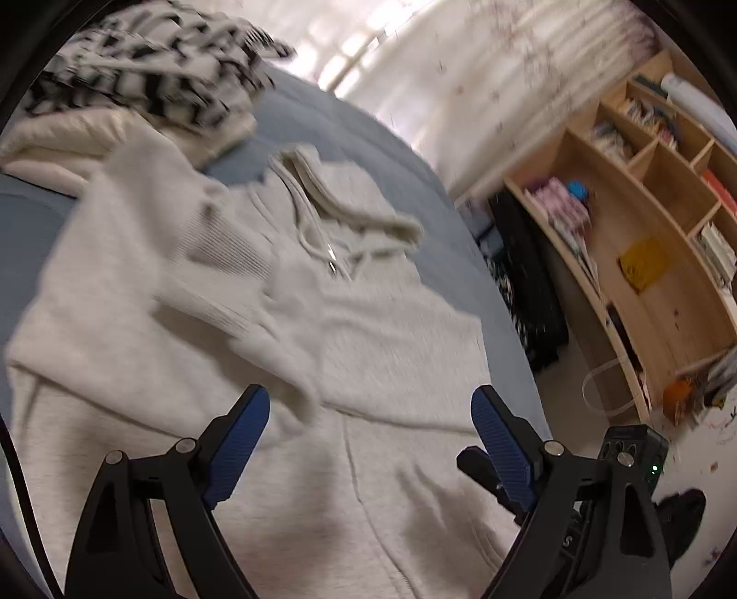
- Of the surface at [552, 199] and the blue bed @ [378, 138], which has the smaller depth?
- The blue bed @ [378, 138] sits closer.
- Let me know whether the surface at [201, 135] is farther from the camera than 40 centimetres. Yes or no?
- No.
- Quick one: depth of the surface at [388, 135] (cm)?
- Its depth is about 97.6 centimetres.
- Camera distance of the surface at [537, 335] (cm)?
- Looks like 95.4 centimetres.
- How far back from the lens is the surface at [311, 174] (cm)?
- Depth: 33.7 centimetres.
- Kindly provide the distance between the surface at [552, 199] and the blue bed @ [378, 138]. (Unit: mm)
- Approximately 857 millimetres.
